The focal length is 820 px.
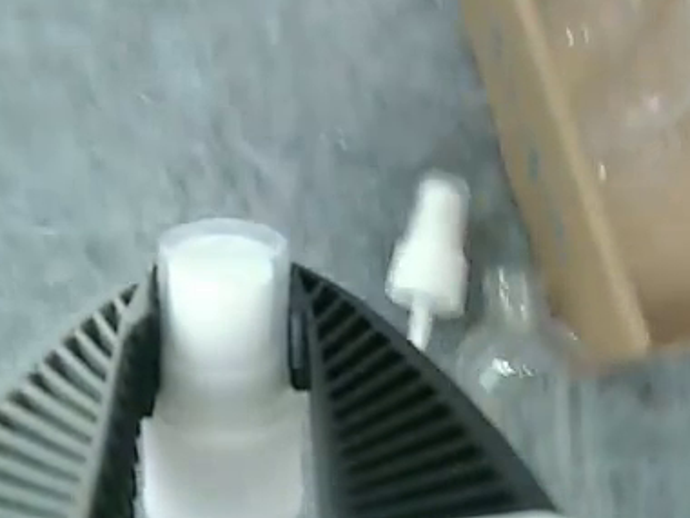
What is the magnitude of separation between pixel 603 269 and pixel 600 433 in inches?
2.63

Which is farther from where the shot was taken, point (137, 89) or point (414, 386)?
point (137, 89)

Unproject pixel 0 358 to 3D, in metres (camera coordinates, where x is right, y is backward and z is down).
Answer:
(-0.123, -0.288, 0.036)

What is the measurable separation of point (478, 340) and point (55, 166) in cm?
17.1

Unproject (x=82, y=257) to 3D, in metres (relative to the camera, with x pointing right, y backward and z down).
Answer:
(-0.097, -0.298, 0.000)

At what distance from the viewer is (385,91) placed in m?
0.32

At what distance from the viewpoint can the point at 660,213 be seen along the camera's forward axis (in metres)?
0.32

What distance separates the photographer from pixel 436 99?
1.051 ft

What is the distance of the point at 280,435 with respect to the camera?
0.13m

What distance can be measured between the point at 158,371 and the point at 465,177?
20.6 centimetres

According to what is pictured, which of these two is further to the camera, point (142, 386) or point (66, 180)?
point (66, 180)

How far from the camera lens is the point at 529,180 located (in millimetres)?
303

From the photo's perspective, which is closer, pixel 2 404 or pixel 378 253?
pixel 2 404

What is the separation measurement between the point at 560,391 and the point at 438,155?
9.5 centimetres

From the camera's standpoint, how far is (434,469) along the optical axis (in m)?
0.10

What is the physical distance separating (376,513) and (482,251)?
0.23 meters

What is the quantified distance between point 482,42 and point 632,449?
0.15m

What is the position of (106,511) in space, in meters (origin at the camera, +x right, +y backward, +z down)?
(-0.026, -0.091, 0.028)

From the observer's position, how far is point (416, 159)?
1.032 feet

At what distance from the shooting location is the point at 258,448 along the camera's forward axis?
0.434 feet

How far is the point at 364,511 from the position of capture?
3.56 inches
